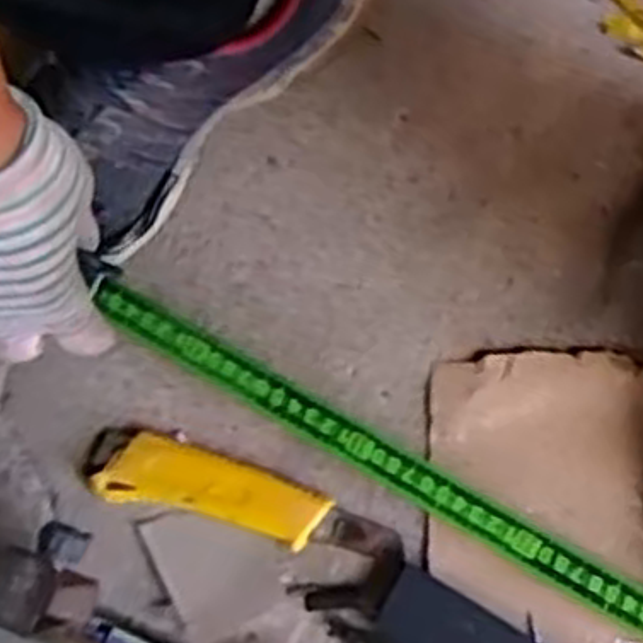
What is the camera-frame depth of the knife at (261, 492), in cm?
62.0
